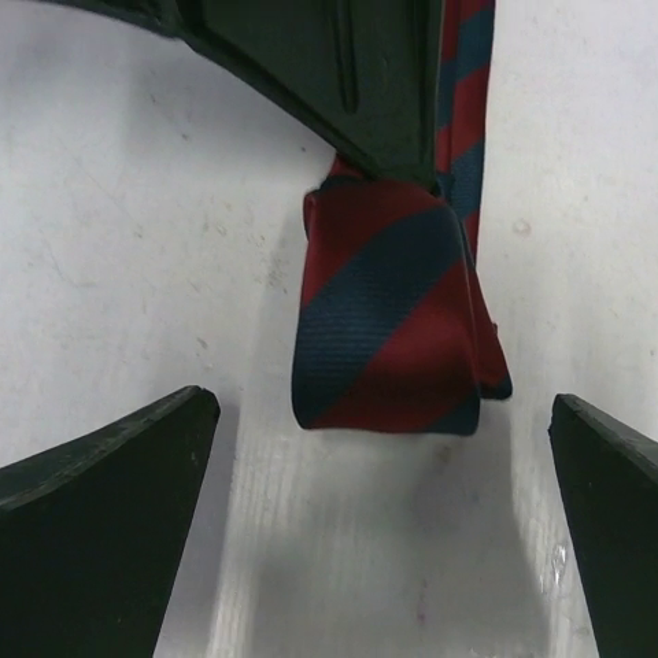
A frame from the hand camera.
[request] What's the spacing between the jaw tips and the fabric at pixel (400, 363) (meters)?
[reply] Approx. 0.023 meters
